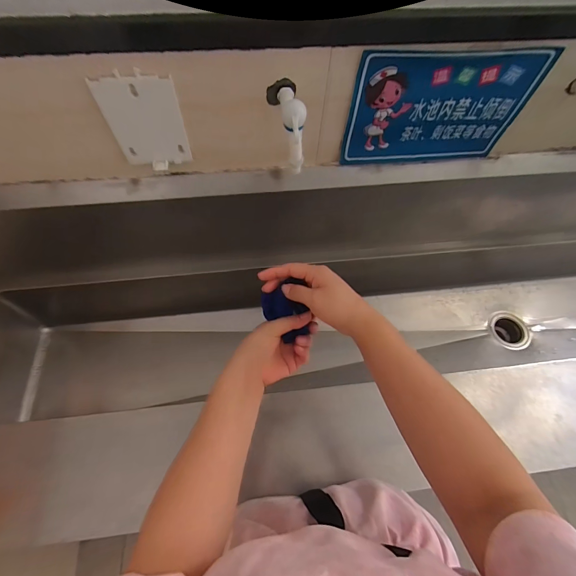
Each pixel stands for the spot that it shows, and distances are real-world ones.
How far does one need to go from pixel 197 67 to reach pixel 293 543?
0.567 m

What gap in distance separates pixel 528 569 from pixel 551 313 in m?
1.414

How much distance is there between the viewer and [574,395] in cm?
69.2

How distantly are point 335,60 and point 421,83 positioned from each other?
0.149 metres

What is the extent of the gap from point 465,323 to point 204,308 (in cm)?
87.2

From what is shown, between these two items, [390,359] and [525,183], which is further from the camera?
[525,183]

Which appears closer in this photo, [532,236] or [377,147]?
[377,147]

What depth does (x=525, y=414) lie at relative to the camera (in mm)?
664

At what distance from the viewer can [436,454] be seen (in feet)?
1.097

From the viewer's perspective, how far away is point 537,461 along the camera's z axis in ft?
2.003

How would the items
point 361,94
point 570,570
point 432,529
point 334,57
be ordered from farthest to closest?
point 361,94, point 334,57, point 432,529, point 570,570

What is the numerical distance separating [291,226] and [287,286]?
37.5cm

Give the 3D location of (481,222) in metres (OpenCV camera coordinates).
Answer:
(0.504, -0.170, 0.856)

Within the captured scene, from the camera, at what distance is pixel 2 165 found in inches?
23.00

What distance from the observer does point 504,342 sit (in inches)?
39.46

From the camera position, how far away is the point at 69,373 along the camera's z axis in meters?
0.913

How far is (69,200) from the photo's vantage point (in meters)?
0.642

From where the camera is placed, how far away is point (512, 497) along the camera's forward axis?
0.293 m

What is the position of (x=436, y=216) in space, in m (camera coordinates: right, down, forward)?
(0.376, -0.182, 0.834)

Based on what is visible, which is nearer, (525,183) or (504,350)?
(525,183)

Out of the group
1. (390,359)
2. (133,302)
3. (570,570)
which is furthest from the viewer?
(133,302)

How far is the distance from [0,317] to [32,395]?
0.226m

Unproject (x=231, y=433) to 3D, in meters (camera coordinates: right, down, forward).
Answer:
(-0.064, 0.165, 0.371)
